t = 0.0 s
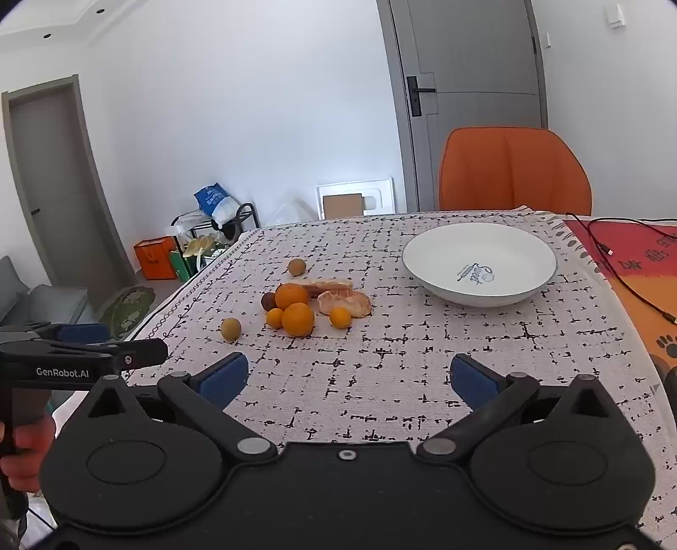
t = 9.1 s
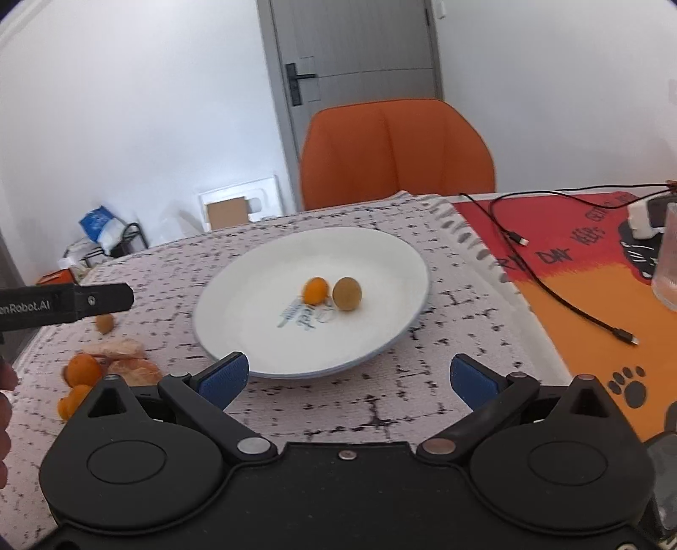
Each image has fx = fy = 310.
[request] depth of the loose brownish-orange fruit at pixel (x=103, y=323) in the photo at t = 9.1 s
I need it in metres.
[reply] 0.29 meters
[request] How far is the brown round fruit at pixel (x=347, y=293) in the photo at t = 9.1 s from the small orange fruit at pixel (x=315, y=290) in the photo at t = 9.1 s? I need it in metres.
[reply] 0.03 meters
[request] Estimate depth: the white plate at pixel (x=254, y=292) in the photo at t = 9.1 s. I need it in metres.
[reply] 0.31 meters
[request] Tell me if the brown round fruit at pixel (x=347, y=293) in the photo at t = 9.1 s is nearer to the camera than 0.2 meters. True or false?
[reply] false
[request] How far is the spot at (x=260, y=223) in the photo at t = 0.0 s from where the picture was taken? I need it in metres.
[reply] 2.11 meters
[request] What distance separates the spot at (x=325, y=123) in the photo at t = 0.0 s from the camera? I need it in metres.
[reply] 1.69 meters
